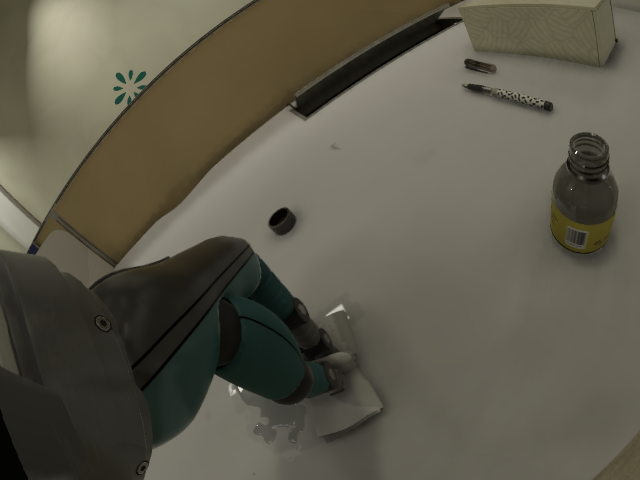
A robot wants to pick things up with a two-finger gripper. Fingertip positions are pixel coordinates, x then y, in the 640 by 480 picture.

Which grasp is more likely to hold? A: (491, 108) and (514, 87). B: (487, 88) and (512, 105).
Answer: A

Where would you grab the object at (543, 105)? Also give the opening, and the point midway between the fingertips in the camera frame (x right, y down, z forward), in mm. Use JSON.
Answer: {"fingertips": [[496, 106], [516, 90]], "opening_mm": 40, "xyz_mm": [191, -145, 235]}

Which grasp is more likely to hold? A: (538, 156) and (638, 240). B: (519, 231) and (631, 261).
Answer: A

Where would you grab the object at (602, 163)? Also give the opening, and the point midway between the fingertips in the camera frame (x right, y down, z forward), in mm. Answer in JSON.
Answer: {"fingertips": [[534, 185], [634, 207]], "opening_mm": 62, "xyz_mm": [139, -23, 110]}

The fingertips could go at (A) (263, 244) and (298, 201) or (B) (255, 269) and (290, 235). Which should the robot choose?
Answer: A

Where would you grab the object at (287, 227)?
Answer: [[267, 240], [301, 207]]

